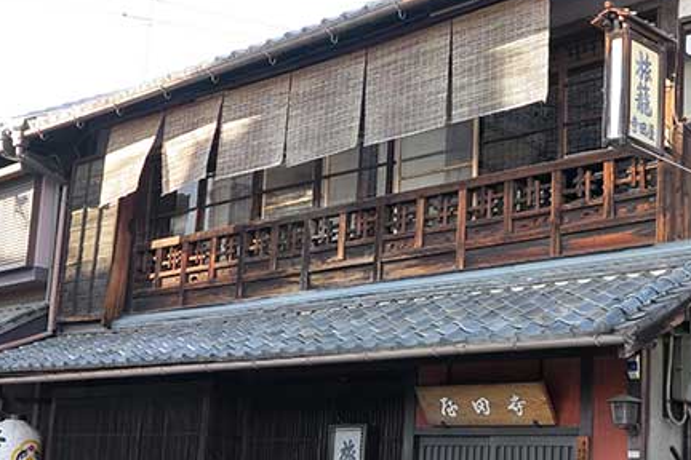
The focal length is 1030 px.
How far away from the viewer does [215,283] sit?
14638 mm

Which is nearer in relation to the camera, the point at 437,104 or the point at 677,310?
the point at 677,310

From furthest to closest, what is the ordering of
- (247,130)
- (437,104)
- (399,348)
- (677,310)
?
(247,130)
(437,104)
(399,348)
(677,310)

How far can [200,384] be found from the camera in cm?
1340

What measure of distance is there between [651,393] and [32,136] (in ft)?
37.2

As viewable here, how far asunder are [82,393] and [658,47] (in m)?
9.76

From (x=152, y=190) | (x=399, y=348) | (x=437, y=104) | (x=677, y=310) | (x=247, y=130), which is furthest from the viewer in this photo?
(x=152, y=190)

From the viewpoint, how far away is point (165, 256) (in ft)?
51.4

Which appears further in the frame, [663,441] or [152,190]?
[152,190]

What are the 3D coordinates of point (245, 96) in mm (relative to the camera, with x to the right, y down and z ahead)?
(-1296, -1750, 13946)

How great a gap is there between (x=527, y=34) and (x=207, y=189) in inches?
266

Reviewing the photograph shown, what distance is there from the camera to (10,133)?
1714 cm

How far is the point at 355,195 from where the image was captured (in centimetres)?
1411

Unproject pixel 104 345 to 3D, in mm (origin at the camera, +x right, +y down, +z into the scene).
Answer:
(-3231, 1579, 14286)

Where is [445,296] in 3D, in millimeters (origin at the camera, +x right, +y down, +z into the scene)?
(1077, 714, 11043)

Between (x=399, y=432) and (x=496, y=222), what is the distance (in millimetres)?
2665

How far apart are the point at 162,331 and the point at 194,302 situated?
0.76m

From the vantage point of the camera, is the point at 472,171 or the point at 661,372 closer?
the point at 661,372

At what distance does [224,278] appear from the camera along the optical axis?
572 inches

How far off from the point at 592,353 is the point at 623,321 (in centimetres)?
159

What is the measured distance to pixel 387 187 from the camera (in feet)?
44.7

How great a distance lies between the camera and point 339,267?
12915 mm

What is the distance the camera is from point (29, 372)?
550 inches
